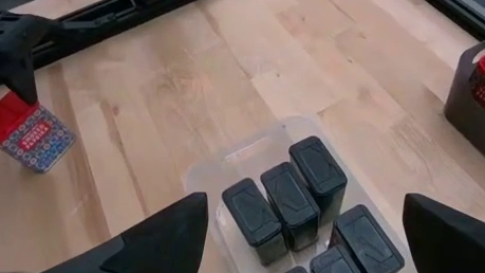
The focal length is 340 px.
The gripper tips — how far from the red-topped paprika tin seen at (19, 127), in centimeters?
The separation between the fingertips and the red-topped paprika tin seen at (19, 127) measures 40 cm.
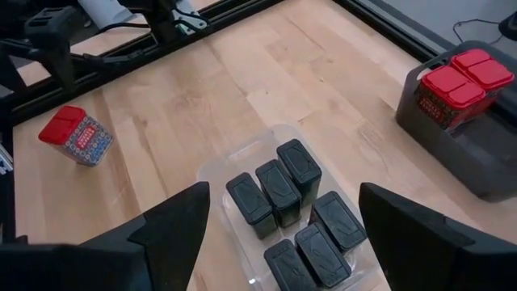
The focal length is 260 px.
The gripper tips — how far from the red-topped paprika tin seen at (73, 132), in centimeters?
The separation between the fingertips and the red-topped paprika tin seen at (73, 132) measures 40 cm.
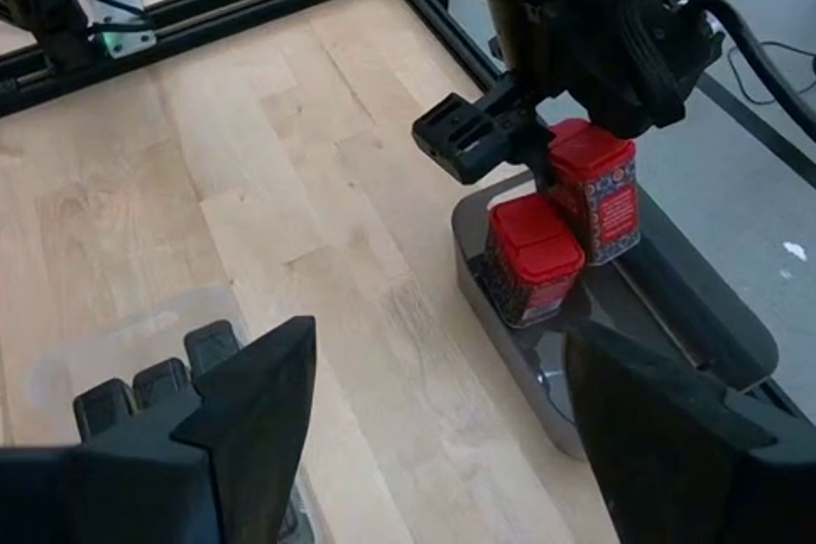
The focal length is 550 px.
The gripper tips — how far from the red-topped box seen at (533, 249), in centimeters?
The separation between the fingertips and the red-topped box seen at (533, 249) measures 27 cm.
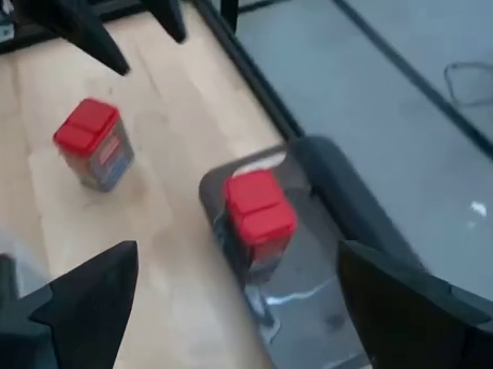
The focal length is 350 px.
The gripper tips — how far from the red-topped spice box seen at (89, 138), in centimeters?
The separation between the fingertips and the red-topped spice box seen at (89, 138) measures 27 cm.
